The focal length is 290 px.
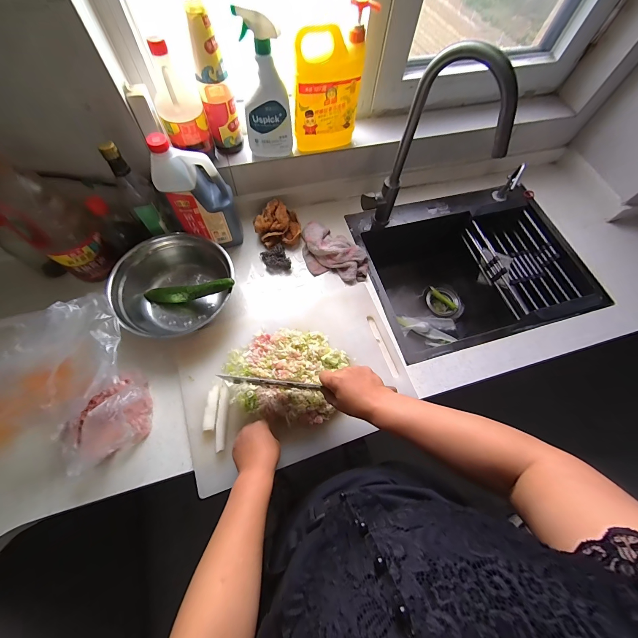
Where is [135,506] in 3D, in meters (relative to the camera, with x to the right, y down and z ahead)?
(-0.708, 0.722, 1.106)

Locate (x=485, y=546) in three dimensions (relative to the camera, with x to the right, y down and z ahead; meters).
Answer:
(0.119, 0.163, 0.206)

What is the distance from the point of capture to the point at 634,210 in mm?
902

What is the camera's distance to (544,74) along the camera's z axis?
0.896 meters

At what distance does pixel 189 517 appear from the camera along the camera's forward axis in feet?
3.920

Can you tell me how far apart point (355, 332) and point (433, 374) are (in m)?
0.201

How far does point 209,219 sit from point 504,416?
65.42 inches

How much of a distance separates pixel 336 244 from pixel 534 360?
1.773ft

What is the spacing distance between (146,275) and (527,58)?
122.6 centimetres

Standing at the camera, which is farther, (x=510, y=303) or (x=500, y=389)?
(x=500, y=389)

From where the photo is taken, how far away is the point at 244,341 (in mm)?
643

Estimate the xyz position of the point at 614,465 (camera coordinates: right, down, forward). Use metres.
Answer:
(1.240, 0.616, 1.204)

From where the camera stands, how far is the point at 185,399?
59.1cm

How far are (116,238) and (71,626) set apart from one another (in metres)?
0.998

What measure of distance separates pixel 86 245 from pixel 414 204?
2.837 feet

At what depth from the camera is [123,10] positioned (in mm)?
500

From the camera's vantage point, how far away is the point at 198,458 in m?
0.546

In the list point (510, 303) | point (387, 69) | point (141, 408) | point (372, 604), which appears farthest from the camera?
point (510, 303)

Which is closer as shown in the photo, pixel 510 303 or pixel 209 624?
pixel 209 624

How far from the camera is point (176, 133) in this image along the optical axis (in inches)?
23.47

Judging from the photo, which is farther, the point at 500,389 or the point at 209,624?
the point at 500,389

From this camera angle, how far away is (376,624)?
0.182 metres

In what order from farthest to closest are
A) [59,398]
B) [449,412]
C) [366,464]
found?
[366,464], [59,398], [449,412]
